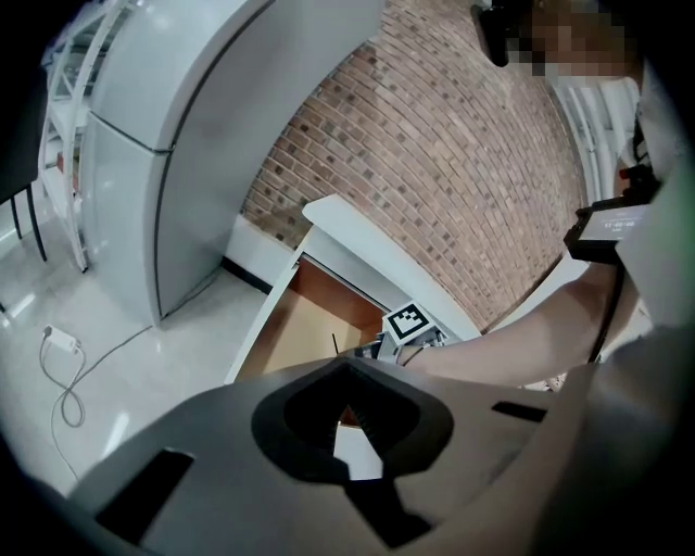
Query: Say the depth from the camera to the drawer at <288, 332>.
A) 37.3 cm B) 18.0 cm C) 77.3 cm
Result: A
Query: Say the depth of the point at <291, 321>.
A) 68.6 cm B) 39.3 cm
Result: B
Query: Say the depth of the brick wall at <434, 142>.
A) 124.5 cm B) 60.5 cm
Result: B
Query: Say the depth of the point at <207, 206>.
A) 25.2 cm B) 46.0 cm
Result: B
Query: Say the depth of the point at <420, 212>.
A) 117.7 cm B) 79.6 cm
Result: B
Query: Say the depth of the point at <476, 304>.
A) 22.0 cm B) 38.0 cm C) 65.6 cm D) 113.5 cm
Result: D
